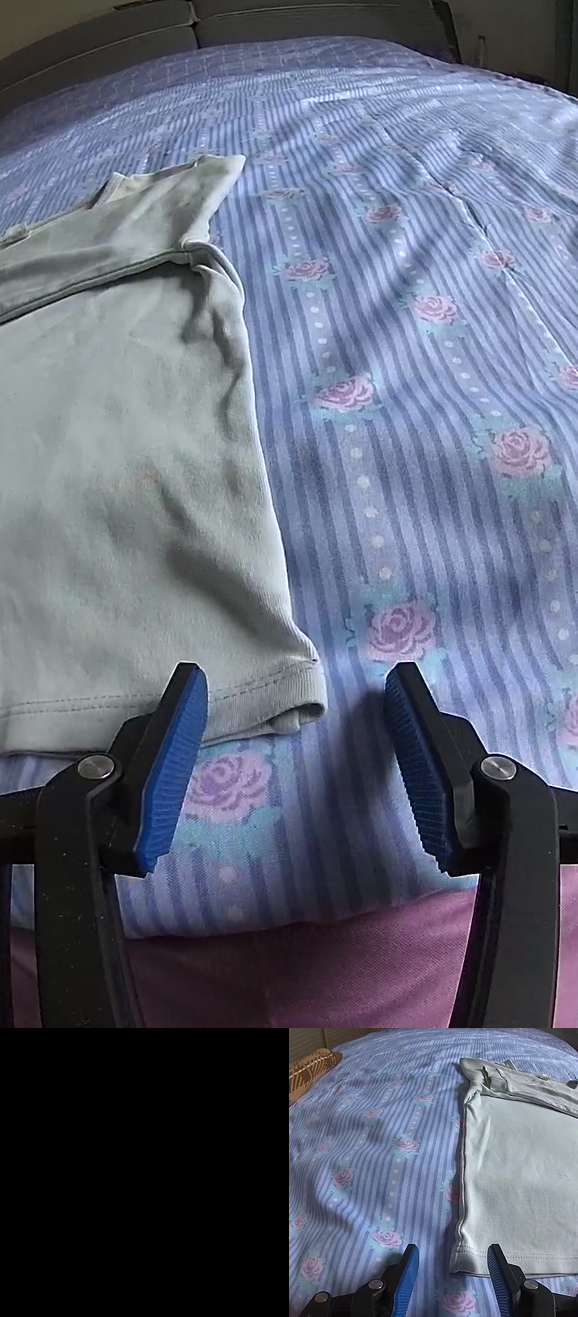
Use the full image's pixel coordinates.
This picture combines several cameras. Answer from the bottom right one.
depth reading for the bed at (347,1164) - 170 millimetres
pixel (328,1189) vs pixel (573,1059) closest - pixel (328,1189)
pixel (414,1264) depth value - 97 millimetres
which farther pixel (499,1230) or the pale green T-shirt at (555,1176) - the pale green T-shirt at (555,1176)
pixel (327,1205) distance from viewpoint - 144 millimetres
depth to pixel (502,1131) - 196 millimetres
